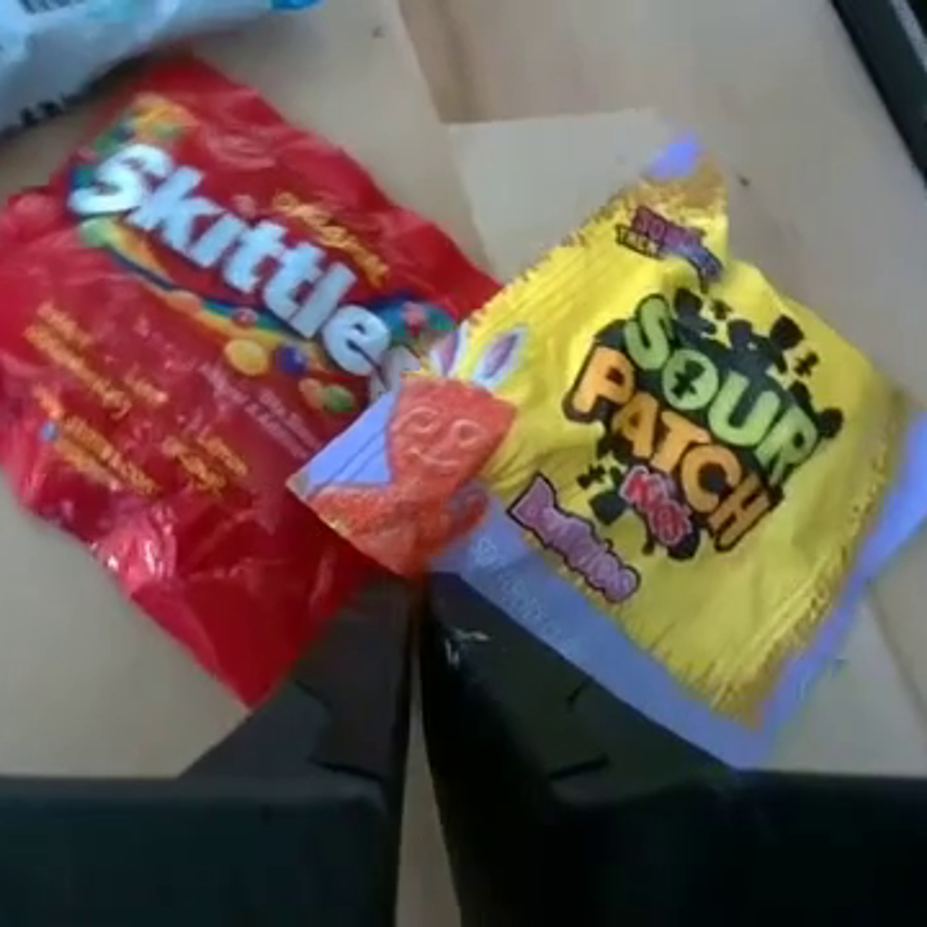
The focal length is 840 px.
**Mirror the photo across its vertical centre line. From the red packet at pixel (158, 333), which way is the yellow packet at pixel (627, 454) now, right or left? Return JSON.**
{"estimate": "left"}

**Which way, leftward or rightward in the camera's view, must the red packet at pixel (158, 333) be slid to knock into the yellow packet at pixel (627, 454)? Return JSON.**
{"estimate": "rightward"}

